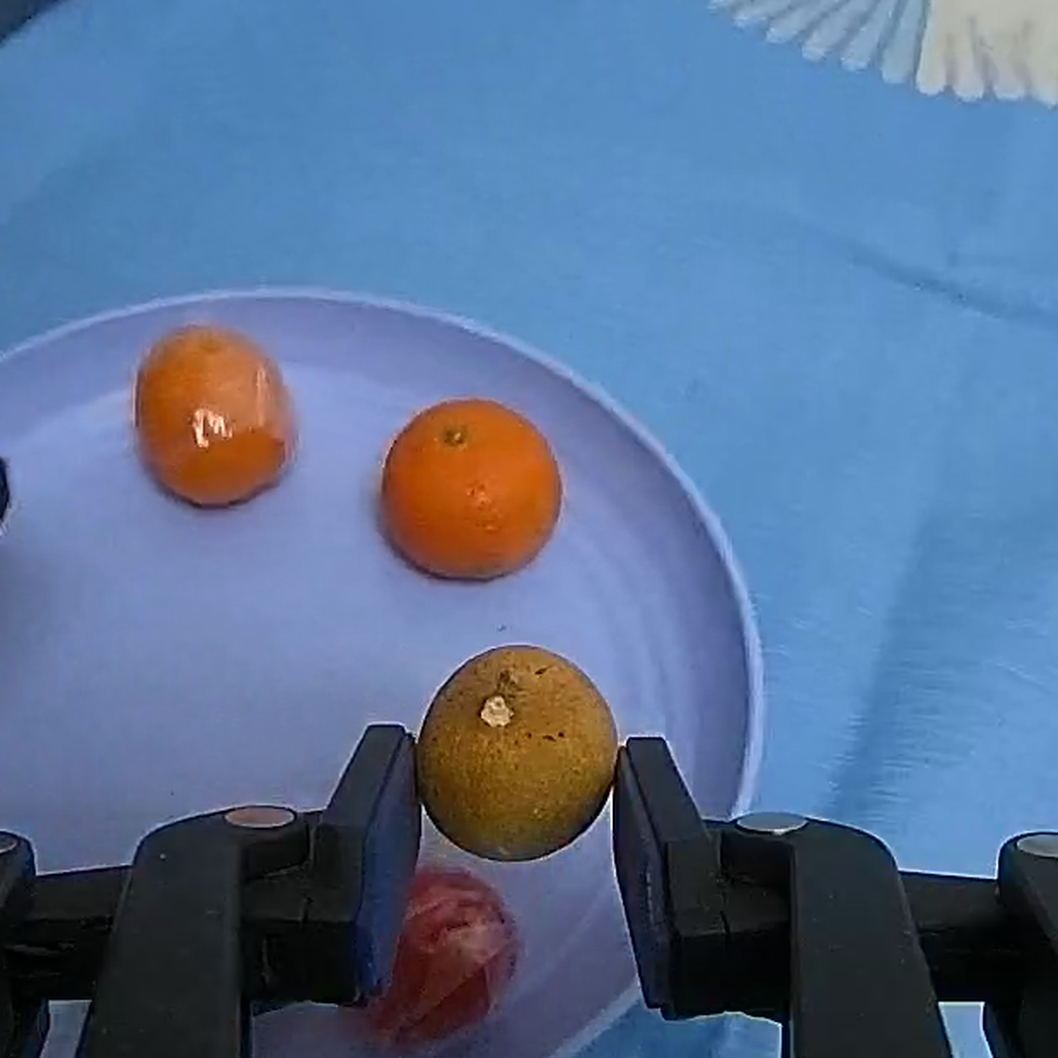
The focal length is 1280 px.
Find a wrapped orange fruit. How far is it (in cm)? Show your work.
Pixel: (215, 415)
Opposite edges: (192, 325), (232, 506)
Size in the image = √((232 - 192)² + (506 - 325)²) = 185 px
Physical size ≈ 4.1 cm
Depth = focal length × physical size / size in the image = 1280 × 4.1 / 185 = 28.4 cm
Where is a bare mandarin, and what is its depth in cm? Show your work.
Pixel: (471, 492)
Opposite edges: (377, 489), (562, 489)
Size in the image = 562 - 377 = 185 px
Physical size ≈ 3.8 cm
Depth = focal length × physical size / size in the image = 1280 × 3.8 / 185 = 26.3 cm
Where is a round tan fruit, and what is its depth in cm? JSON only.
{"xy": [517, 756], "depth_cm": 13.1}
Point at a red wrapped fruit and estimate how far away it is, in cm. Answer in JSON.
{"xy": [446, 956], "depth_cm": 19.1}
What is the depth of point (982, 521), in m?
0.288
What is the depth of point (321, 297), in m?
0.295
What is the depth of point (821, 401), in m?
0.315
